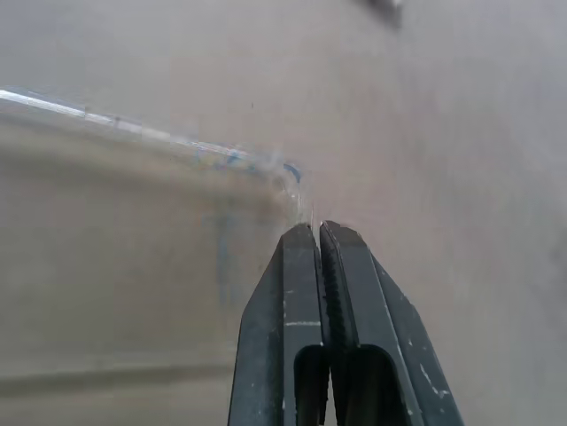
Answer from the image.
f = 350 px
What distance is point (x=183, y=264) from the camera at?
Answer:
approximately 10.7 cm
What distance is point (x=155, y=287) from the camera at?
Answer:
approximately 10.1 cm
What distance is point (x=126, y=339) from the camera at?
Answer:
approximately 9.4 cm
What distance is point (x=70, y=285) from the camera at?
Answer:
approximately 9.0 cm
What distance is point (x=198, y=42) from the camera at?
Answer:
approximately 12.8 cm
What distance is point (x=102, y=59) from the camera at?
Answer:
approximately 10.8 cm
